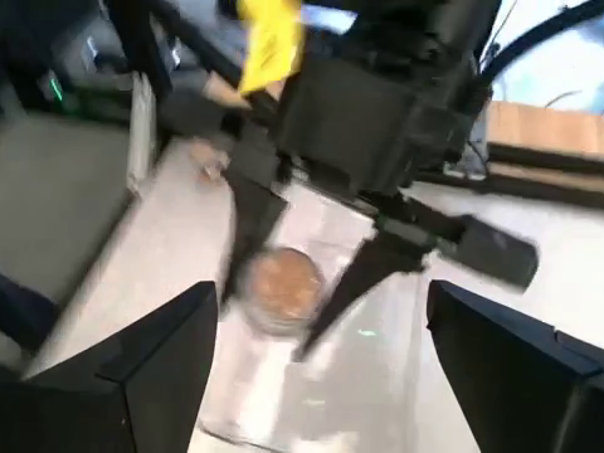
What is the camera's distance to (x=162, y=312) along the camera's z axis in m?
0.082

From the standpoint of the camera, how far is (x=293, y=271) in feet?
0.635

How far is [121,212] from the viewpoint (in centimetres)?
54.8

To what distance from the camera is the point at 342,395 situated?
410 mm

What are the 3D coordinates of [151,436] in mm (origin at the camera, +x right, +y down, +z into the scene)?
(-25, 35, 67)

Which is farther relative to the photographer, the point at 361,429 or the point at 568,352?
the point at 361,429

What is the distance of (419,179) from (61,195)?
1.595 metres

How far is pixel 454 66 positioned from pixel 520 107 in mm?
521

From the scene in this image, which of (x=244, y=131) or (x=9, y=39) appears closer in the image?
(x=244, y=131)

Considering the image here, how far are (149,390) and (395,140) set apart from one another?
4.06 inches

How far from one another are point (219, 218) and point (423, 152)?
42.9 centimetres

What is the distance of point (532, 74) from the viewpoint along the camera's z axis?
200.4 cm

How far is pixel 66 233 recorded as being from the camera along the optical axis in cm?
153.9

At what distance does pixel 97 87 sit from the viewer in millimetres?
669

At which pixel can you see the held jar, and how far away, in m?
(283, 288), 0.189 m

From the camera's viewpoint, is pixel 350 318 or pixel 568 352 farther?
pixel 350 318

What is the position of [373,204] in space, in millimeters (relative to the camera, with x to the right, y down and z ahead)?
(34, -11, 197)

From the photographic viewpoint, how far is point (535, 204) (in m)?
0.531
